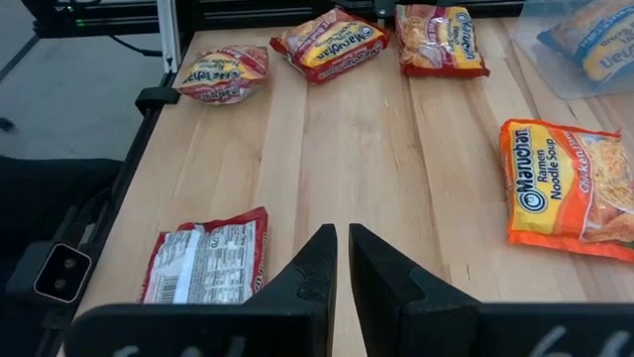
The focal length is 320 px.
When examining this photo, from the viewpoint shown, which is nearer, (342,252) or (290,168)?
(342,252)

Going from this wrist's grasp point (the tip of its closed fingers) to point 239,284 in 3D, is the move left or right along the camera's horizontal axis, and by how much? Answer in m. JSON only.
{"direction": "left", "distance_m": 0.070}

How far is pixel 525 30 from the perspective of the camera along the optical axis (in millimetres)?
438

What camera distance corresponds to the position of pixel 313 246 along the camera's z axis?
0.087m

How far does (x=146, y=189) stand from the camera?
0.362 meters

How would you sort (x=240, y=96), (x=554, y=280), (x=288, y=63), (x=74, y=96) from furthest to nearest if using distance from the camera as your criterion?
(x=74, y=96)
(x=288, y=63)
(x=240, y=96)
(x=554, y=280)

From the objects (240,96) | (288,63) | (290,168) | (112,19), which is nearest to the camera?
(290,168)

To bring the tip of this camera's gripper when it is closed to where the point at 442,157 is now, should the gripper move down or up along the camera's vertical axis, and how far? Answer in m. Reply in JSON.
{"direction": "up", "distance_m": 0.044}

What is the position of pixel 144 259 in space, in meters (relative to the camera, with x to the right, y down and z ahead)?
(-0.167, 0.078, 0.315)

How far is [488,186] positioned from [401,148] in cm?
9.9

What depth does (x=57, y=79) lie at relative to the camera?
6.064 feet

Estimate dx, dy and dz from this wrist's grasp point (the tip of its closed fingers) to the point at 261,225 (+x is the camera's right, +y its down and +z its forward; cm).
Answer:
(-5.9, 2.4, 18.8)

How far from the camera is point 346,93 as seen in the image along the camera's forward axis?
42.7 cm

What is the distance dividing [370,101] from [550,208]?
0.749 feet

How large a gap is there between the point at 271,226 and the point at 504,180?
24.8cm

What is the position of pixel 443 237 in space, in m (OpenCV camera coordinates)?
(0.123, 0.055, 0.306)

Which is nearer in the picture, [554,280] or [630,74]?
[554,280]

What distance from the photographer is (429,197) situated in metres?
0.332

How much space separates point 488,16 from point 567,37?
16.4 cm

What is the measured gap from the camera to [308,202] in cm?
33.8

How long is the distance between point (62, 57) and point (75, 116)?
2.060 ft

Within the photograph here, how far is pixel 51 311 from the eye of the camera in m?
0.279

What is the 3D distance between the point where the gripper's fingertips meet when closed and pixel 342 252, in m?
0.203

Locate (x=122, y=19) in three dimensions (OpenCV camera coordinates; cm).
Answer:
(-33.2, -27.8, 55.3)

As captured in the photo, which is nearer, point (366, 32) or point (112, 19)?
point (366, 32)

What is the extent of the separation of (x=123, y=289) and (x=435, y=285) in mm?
322

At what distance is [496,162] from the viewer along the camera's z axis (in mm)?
350
